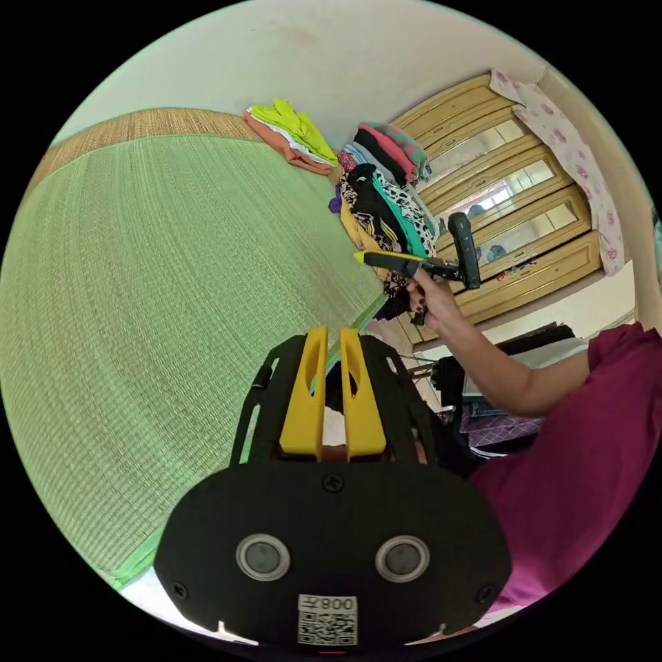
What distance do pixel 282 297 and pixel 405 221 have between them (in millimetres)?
474

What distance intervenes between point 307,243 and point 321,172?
438 mm

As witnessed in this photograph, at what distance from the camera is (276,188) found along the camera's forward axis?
380 mm

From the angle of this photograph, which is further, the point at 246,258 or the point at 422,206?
the point at 422,206

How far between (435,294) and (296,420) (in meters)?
0.306

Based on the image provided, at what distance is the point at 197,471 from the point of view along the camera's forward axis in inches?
5.97

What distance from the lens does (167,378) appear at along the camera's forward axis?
0.166 m

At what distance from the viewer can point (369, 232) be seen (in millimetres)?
530

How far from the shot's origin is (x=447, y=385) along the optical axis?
2.666ft

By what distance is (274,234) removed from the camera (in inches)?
13.26

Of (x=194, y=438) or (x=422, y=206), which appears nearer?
(x=194, y=438)

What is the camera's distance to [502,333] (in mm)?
1151

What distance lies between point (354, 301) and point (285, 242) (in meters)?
0.194

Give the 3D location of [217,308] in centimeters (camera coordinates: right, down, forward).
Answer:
(-15.6, -4.0, 23.2)

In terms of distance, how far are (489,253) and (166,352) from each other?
65.31 inches

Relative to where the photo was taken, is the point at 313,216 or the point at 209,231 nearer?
the point at 209,231

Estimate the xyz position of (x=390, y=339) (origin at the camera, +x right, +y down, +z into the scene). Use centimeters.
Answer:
(45.1, 0.8, 149.6)

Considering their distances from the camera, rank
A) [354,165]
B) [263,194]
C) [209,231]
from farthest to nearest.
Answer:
[354,165] → [263,194] → [209,231]

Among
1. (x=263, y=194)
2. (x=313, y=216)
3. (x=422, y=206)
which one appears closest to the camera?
(x=263, y=194)

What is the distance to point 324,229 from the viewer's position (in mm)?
451

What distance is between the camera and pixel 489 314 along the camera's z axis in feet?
4.057

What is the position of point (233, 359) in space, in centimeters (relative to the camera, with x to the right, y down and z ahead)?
(-12.9, 2.7, 22.8)

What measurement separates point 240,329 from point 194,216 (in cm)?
21.5
